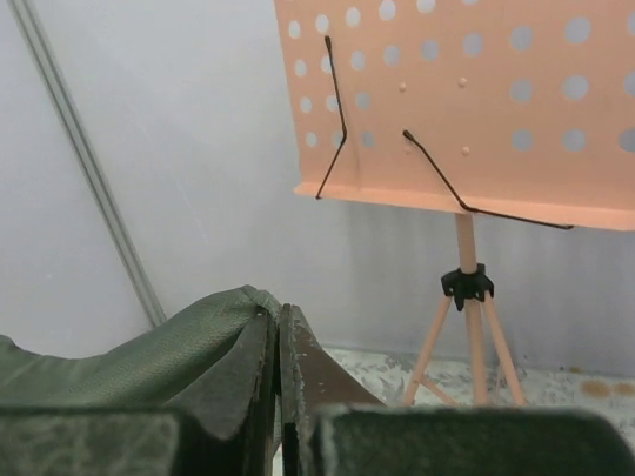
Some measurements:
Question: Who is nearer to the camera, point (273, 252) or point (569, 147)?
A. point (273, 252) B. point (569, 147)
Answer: B. point (569, 147)

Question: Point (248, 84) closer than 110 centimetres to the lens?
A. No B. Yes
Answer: B. Yes

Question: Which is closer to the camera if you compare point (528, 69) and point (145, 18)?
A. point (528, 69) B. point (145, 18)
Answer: A. point (528, 69)

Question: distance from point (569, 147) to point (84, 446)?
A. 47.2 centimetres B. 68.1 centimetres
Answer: A. 47.2 centimetres

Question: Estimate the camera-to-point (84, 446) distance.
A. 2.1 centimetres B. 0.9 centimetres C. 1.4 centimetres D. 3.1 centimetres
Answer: D. 3.1 centimetres

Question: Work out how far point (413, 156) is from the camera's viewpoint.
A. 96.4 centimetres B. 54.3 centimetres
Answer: B. 54.3 centimetres

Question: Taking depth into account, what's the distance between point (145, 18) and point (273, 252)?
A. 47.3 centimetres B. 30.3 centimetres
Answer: A. 47.3 centimetres

